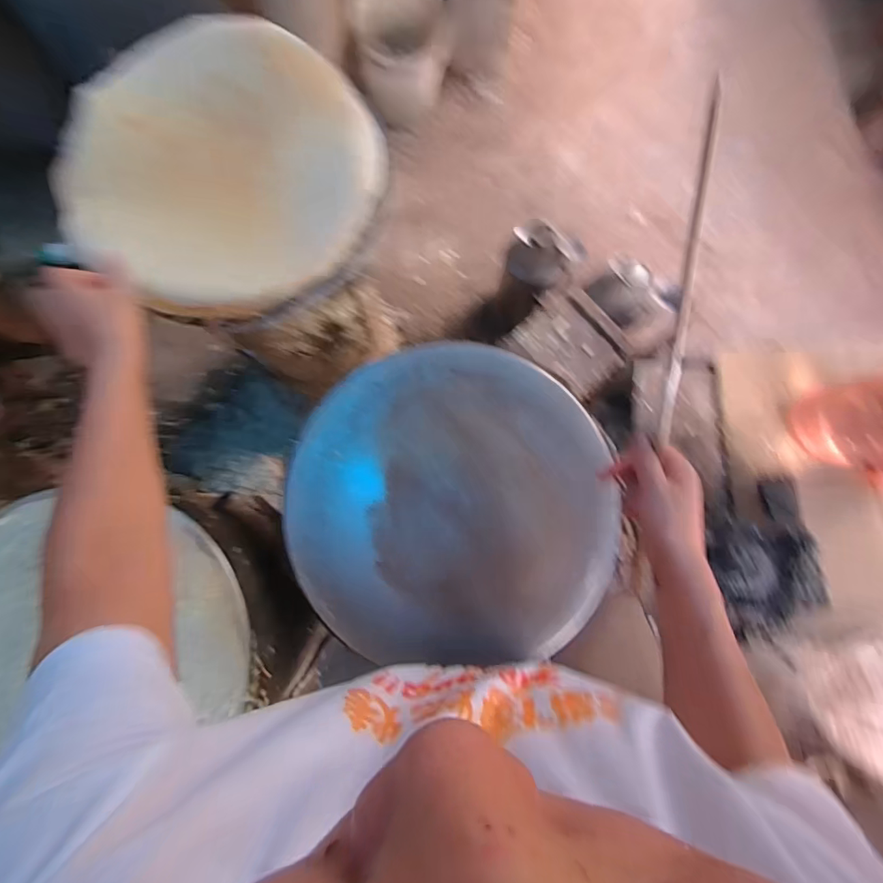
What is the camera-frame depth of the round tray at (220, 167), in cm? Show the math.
Opposite edges: (52, 167), (388, 167)
True span parallel to the image plane ≈ 39.1 cm
Span in the image = 388 − 52 = 336 px
Focal length ≈ 470 px
Distance = focal length × true span / span in the image = 470 × 39.1 / 336 = 54.7 cm
